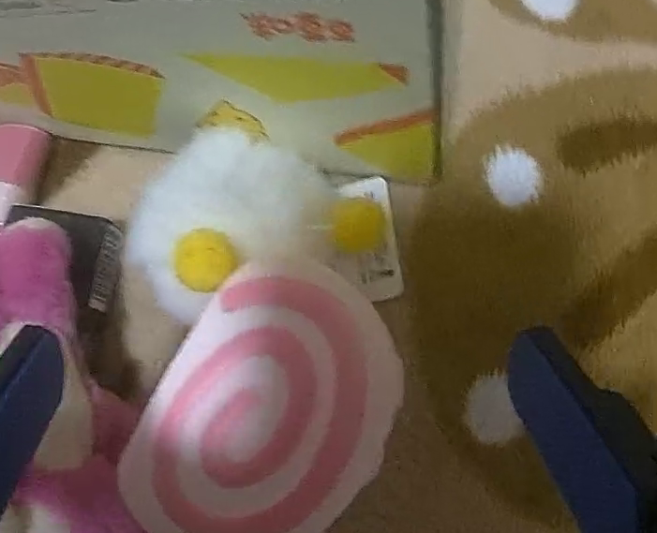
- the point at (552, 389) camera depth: 9 cm
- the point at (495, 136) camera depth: 19 cm
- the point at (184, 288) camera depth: 15 cm
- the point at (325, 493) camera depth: 12 cm
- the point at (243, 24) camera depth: 12 cm
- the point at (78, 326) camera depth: 18 cm
